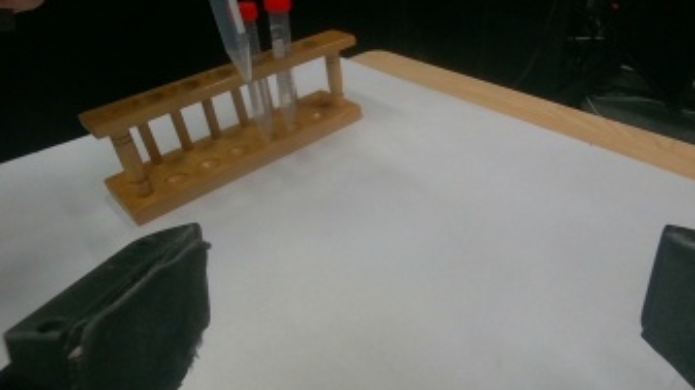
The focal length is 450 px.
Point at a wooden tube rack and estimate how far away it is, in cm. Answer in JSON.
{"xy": [159, 182], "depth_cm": 37.1}
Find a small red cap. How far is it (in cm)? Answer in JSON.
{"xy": [277, 1], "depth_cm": 36.2}
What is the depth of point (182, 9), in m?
1.05
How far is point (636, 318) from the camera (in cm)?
25.5
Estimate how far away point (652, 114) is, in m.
1.70
